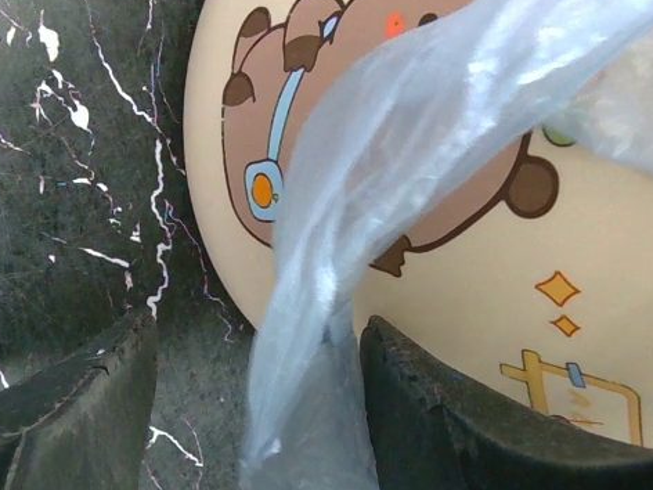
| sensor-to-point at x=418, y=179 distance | 11.4 centimetres |
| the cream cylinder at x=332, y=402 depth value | not visible |
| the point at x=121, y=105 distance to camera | 18.2 centimetres |
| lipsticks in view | 0 |
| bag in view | 1 |
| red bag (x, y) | not visible |
